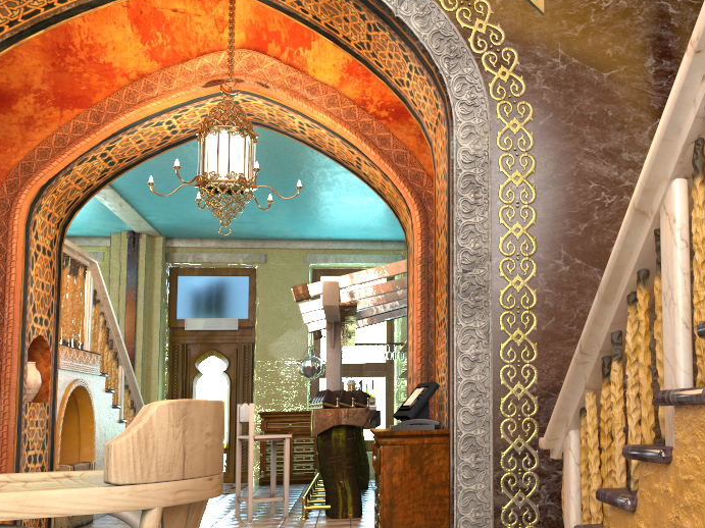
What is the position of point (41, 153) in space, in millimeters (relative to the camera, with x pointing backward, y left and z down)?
(-8898, 2834, -996)

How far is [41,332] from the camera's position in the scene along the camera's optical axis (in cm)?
922

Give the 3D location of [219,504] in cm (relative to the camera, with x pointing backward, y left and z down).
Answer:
(-1226, 174, 330)

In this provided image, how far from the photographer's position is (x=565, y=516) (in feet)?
13.9

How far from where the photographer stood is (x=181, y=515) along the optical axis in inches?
74.4

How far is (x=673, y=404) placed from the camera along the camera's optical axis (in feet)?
8.47

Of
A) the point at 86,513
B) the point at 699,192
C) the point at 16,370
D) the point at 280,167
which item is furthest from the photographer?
the point at 280,167

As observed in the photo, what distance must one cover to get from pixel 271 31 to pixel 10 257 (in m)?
3.14

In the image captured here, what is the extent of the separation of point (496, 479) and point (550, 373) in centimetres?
75

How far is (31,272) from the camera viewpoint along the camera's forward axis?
8.98 m

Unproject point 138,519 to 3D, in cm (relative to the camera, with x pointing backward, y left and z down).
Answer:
(-232, 53, 65)

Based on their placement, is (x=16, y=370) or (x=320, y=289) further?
(x=320, y=289)

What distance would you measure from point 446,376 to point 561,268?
3.34 ft

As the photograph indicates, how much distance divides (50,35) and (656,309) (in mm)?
7371

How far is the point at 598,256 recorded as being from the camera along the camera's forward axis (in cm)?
551

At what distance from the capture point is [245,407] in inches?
414

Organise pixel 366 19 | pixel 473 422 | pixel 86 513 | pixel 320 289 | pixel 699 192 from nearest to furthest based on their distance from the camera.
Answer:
pixel 86 513, pixel 699 192, pixel 473 422, pixel 366 19, pixel 320 289

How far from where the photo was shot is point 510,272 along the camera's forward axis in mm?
5480

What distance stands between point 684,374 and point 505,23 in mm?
3593

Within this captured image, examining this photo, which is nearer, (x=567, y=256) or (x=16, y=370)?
(x=567, y=256)

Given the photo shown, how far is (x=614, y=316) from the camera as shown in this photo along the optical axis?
348 cm

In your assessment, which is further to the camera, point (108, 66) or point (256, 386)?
point (256, 386)

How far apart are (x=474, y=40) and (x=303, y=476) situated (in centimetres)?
1108
